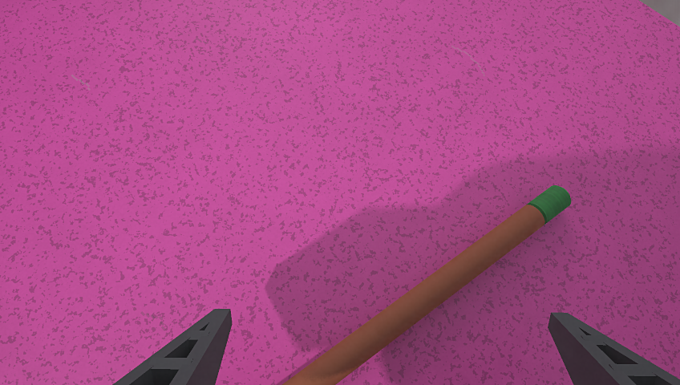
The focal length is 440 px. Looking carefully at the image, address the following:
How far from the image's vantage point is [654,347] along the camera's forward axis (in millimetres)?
135

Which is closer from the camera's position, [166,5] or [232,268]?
[232,268]

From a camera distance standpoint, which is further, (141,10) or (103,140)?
(141,10)

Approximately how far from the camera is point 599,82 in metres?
0.170

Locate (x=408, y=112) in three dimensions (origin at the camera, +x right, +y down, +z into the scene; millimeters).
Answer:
(25, -29, 159)

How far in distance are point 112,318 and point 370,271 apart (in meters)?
0.076

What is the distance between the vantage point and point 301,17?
17.1 centimetres

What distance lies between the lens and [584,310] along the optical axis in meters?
0.137

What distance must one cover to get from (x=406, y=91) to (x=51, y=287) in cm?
13.0

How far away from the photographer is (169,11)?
0.549 ft

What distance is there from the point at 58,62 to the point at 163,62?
36 millimetres

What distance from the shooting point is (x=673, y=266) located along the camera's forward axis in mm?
145

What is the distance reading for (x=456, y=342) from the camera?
0.431 ft

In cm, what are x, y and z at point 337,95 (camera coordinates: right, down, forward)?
(-0.1, -3.5, 15.9)

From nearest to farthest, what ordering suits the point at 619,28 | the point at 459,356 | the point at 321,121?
1. the point at 459,356
2. the point at 321,121
3. the point at 619,28

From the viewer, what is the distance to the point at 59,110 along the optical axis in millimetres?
149

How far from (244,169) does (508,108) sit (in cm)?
9.7

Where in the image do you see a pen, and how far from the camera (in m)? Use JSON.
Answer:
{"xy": [432, 291], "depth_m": 0.128}
